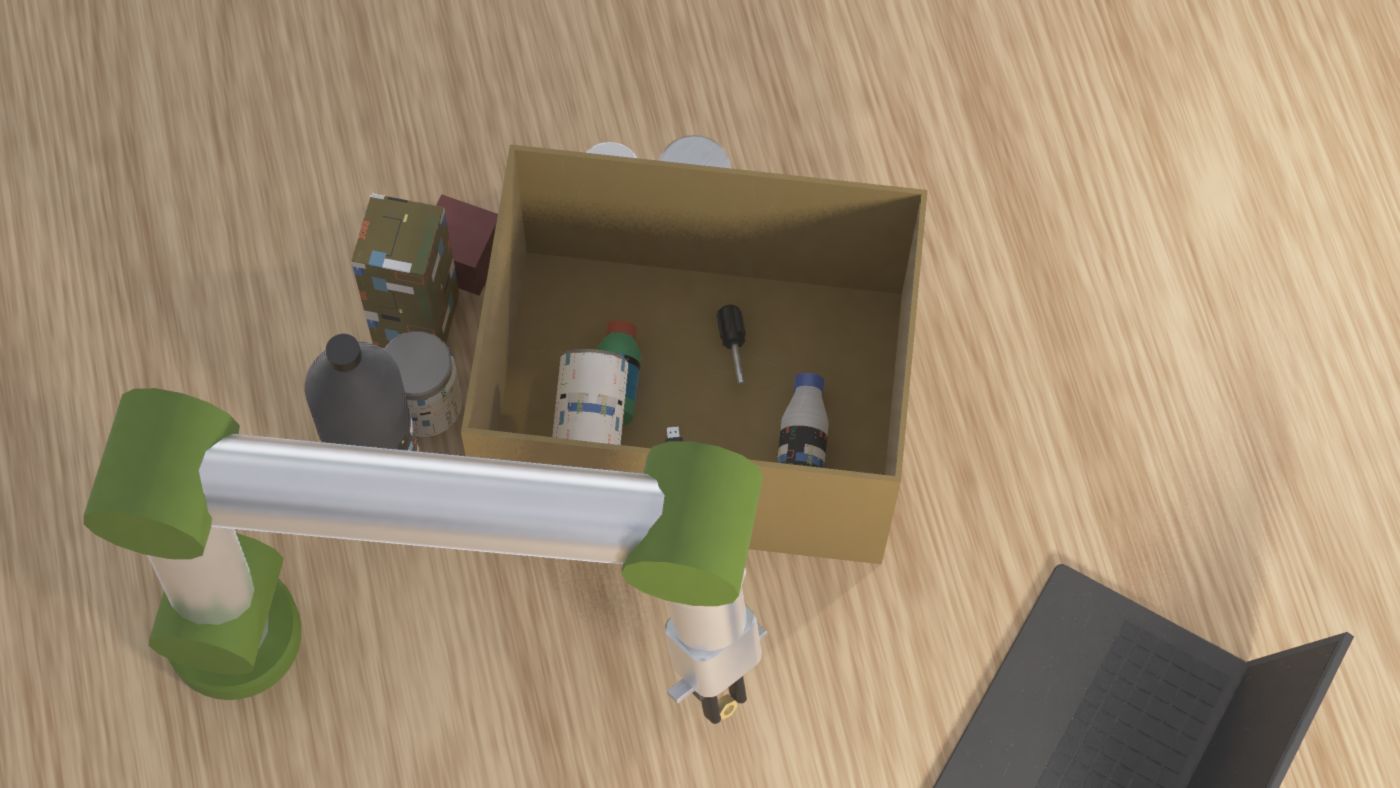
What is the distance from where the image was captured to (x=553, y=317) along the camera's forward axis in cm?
252.5

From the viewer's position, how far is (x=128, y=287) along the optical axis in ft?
8.323

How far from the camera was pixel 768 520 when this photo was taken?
7.715 ft

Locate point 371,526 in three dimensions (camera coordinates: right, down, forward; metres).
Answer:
(-0.265, 0.107, 1.992)

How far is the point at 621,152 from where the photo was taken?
8.080 feet

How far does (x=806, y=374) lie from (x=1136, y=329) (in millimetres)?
351

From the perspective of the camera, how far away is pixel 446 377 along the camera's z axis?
2389 mm

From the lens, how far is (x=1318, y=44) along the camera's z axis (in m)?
2.669

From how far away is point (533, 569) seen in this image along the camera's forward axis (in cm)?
242.0

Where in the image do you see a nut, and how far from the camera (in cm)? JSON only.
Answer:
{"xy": [726, 706], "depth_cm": 226.9}

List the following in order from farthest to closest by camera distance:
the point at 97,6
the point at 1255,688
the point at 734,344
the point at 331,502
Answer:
the point at 97,6, the point at 734,344, the point at 1255,688, the point at 331,502

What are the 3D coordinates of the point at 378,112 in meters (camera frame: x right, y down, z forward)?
(-0.341, -0.299, 2.622)

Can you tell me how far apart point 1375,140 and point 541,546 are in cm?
111.1

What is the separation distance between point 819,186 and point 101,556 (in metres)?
0.788

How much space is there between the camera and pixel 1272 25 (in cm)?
267.8

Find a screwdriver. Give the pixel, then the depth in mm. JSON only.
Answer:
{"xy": [732, 334], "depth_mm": 2493}

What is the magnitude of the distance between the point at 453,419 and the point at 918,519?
1.552ft

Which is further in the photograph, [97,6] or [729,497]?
[97,6]
